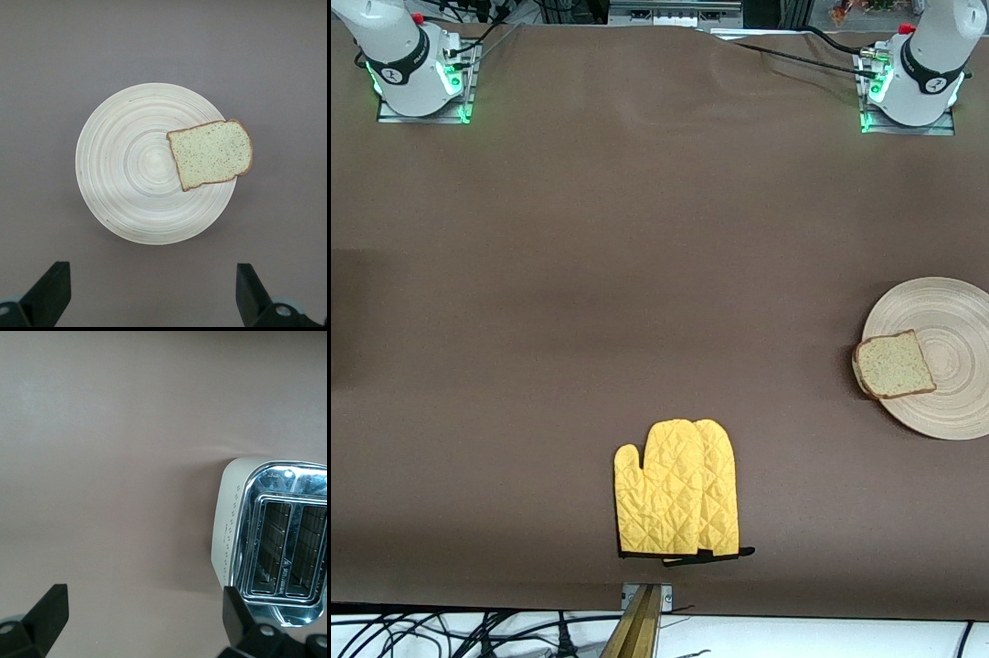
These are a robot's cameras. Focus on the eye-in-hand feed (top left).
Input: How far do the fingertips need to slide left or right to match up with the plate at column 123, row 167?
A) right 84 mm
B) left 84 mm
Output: B
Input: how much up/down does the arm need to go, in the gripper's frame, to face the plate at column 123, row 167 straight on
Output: up 19 mm
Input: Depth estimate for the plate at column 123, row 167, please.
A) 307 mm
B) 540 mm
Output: B
